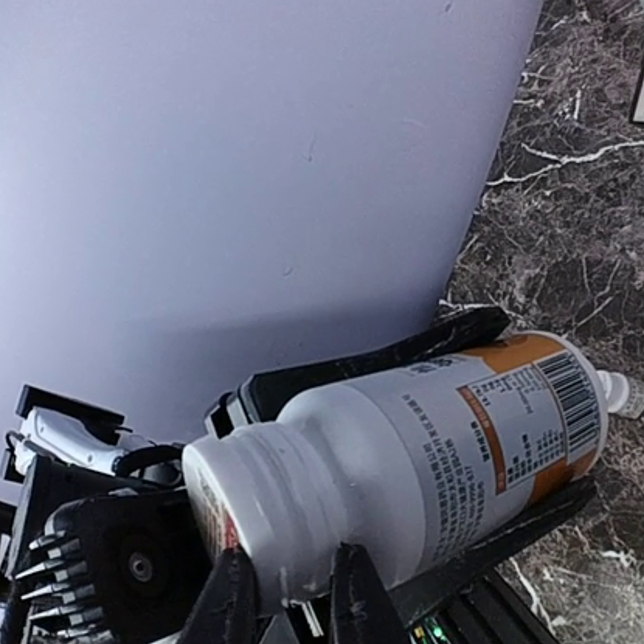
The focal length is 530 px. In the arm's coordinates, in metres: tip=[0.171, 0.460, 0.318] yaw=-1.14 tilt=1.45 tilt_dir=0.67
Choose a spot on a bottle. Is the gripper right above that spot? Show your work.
Bottle: pixel (404, 461)
Where the gripper would land: (293, 568)
Gap right in the picture ≈ 0.021 m
Gap up in the picture ≈ 0.015 m
Picture right, in the arm's axes = (cos(yaw), sin(yaw)) = (cos(-1.14), sin(-1.14)) = (0.418, -0.909)
Picture up, in the arm's axes = (-sin(yaw), cos(yaw)) = (0.909, 0.418)
Move = gap right × picture right + gap up × picture up = 0.021 × (0.418, -0.909) + 0.015 × (0.909, 0.418) = (0.022, -0.013) m
New position = tip + move = (0.171, 0.460) + (0.022, -0.013) = (0.193, 0.447) m
Distance to move = √(0.022² + (-0.013)²) = 0.026 m
Lined up (within 0.02 m)? 0.026 ≥ 0.02, so no
